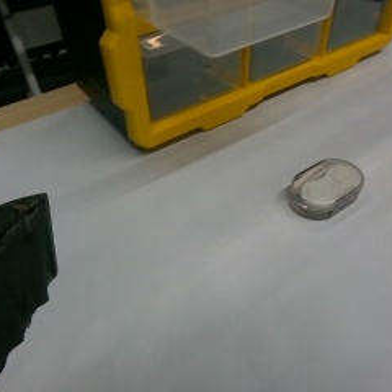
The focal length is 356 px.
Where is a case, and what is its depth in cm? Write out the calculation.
Pixel: (325, 188)
Endpoints: (312, 165), (339, 211)
Apparent span = √((339 - 312)² + (211 - 165)²) = 53 px
True span ≈ 4.4 cm
Distance = focal length · true span / apparent span = 356 · 4.4 / 53 = 29.6 cm
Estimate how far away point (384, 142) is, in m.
0.34
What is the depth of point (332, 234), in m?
0.26
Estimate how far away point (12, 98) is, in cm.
162.3
